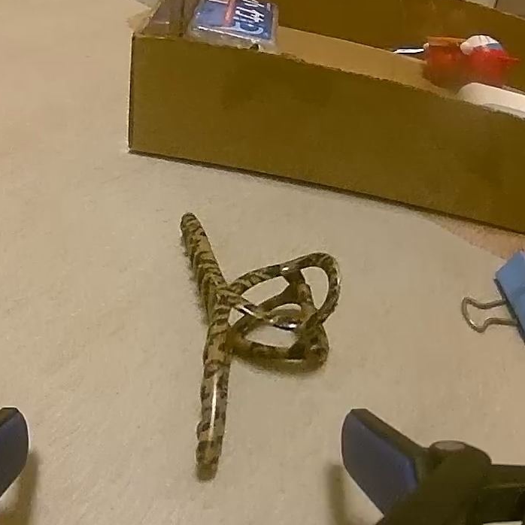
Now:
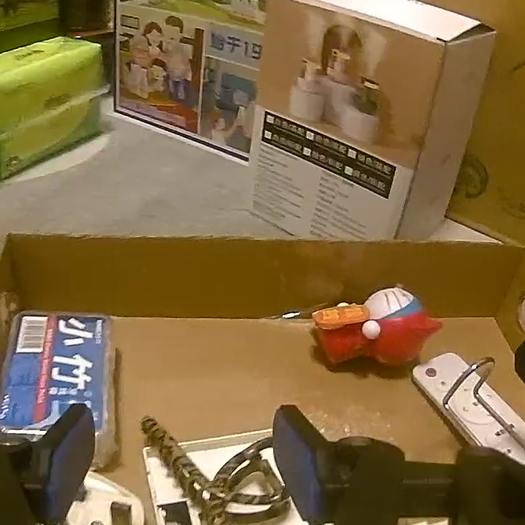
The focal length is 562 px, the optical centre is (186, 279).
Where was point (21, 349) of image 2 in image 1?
[212, 0]
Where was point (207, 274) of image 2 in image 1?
[348, 0]
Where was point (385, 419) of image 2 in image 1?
hidden
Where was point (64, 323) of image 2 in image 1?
out of view
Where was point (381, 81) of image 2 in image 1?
out of view
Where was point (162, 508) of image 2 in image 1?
hidden
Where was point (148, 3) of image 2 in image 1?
out of view
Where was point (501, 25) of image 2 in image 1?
out of view
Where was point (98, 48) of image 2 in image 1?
out of view
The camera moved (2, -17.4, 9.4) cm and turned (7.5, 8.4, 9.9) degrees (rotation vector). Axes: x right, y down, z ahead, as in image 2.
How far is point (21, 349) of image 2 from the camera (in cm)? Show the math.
Same point in image 1: (212, 0)
Lens distortion: too large to triangulate
Depth by eye: about 27.5 cm
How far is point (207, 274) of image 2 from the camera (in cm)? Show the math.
Same point in image 1: (348, 0)
Lens distortion: too large to triangulate
Depth by eye: about 32.7 cm
